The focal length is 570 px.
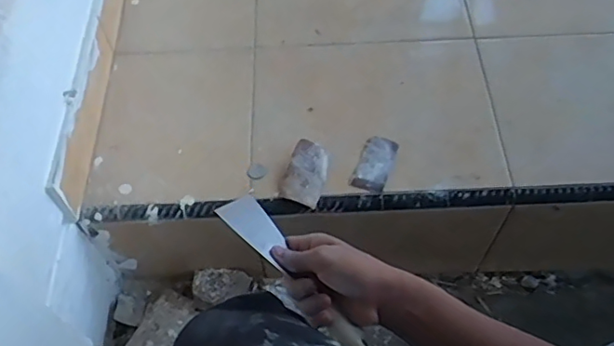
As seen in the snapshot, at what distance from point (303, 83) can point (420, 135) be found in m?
0.21

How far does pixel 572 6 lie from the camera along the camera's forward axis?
1.02m

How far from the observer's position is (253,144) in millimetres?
914

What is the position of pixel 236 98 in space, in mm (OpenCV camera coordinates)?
(-118, -126, 965)

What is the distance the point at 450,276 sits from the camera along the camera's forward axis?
1.06m

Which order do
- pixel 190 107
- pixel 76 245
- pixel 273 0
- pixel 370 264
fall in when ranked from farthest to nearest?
pixel 273 0 > pixel 190 107 > pixel 76 245 > pixel 370 264

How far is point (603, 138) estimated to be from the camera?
0.90m

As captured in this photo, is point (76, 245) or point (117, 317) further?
point (117, 317)

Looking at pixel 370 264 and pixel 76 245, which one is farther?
pixel 76 245

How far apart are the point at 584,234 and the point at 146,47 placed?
0.83 meters

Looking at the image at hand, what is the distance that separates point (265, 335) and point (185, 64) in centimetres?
51.9

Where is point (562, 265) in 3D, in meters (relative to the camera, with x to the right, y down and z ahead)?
(0.462, 0.167, 1.035)

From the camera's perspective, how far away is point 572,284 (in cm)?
105.1

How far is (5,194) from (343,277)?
42.1 cm

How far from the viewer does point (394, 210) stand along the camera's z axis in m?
0.86

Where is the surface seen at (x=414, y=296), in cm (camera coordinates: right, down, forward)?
(9.9, 11.4, 53.0)

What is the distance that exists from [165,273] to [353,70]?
19.41 inches

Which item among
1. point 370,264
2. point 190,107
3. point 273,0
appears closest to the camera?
point 370,264

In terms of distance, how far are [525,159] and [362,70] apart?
30.1 centimetres

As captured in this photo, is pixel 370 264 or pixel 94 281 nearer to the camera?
pixel 370 264

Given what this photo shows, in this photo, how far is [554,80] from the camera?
3.066 feet

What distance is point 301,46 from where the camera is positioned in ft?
3.39

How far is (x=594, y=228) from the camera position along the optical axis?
90.6cm
